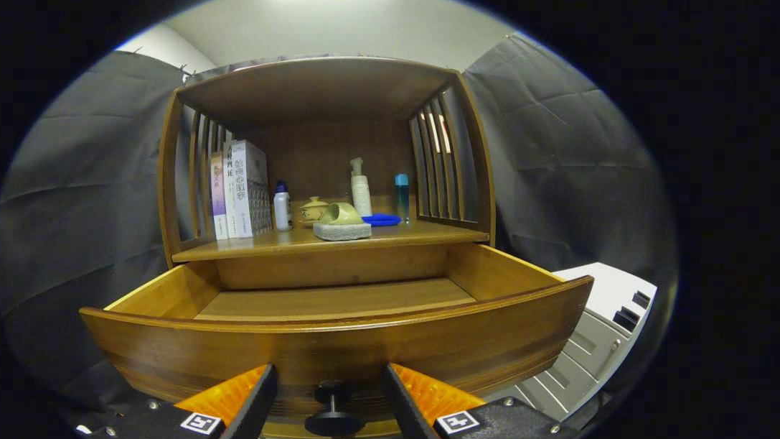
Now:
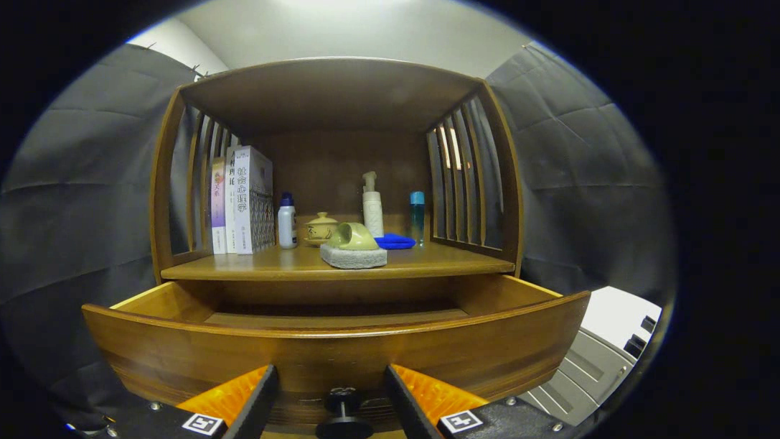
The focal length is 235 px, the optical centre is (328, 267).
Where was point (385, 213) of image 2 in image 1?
[373, 195]
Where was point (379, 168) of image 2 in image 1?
[366, 154]
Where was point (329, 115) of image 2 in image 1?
[316, 108]
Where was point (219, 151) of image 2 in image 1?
[216, 146]
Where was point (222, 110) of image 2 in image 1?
[217, 108]
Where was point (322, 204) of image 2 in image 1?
[314, 189]
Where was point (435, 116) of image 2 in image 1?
[416, 105]
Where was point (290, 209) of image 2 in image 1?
[284, 195]
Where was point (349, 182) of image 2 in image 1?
[339, 169]
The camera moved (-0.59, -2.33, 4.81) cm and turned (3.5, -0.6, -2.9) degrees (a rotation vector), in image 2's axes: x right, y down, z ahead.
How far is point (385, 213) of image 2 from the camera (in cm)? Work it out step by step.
In image 1: (373, 195)
Lens distortion: too large to triangulate
Depth by eye: about 60.3 cm
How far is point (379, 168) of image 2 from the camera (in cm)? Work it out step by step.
In image 1: (366, 154)
Lens distortion: too large to triangulate
Depth by eye: about 57.3 cm
